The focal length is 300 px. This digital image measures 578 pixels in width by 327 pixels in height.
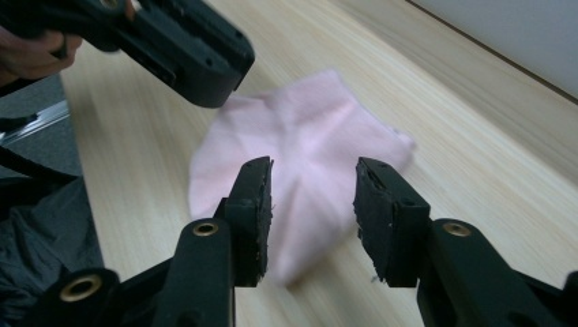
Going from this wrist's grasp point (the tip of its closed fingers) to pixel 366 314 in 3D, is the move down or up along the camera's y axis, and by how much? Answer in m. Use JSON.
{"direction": "down", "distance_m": 0.057}

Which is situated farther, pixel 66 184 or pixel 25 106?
pixel 25 106

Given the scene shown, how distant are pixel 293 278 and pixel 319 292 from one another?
13 millimetres

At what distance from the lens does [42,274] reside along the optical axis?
212 millimetres

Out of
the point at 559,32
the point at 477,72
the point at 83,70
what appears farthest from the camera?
the point at 83,70

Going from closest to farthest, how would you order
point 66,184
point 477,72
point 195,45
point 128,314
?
point 128,314, point 195,45, point 477,72, point 66,184

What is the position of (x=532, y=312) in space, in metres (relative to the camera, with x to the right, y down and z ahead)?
(0.036, 0.022, 0.043)

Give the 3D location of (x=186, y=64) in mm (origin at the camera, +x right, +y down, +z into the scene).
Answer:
(-38, -36, 109)

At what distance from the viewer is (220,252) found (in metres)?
0.061

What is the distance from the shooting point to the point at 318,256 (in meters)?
0.138

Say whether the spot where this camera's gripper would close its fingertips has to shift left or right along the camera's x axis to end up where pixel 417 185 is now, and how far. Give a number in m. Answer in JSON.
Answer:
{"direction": "right", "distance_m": 0.056}

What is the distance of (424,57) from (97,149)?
220 mm

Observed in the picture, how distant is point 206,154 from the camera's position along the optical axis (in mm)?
173

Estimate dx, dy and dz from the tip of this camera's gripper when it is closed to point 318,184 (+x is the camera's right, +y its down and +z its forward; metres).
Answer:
(0.006, 0.004, 0.037)

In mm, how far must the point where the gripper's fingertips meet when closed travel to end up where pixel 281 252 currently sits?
45

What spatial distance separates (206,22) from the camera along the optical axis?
114 millimetres

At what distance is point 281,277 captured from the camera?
0.134 meters

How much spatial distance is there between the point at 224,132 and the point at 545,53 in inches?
7.18

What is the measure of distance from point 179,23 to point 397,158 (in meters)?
0.119

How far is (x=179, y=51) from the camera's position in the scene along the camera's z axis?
0.348ft

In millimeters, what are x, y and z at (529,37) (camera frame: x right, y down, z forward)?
(131, -68, 160)

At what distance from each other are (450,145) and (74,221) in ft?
0.863

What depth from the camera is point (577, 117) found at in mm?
156

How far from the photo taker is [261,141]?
17.2 cm

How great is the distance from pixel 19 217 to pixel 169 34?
23.0 cm

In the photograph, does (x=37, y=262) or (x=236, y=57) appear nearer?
(x=236, y=57)

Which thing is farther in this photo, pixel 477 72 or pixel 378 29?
pixel 378 29
